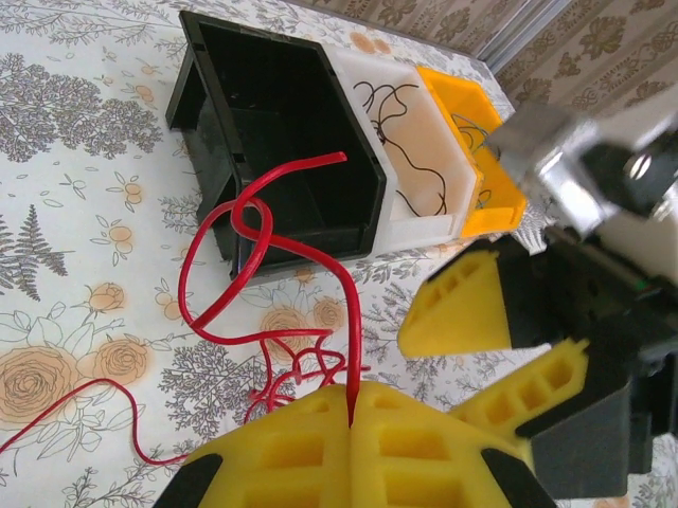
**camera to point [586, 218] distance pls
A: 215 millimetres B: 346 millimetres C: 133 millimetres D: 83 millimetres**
C

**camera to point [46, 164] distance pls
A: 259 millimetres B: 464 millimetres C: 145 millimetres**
A

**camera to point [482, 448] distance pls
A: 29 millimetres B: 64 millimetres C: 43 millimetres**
B

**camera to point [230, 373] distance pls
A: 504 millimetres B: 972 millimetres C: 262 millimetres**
C

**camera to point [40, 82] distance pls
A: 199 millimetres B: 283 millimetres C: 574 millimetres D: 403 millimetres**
B

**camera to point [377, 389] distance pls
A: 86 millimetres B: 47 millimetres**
A

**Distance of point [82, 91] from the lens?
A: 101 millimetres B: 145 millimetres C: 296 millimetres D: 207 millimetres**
C

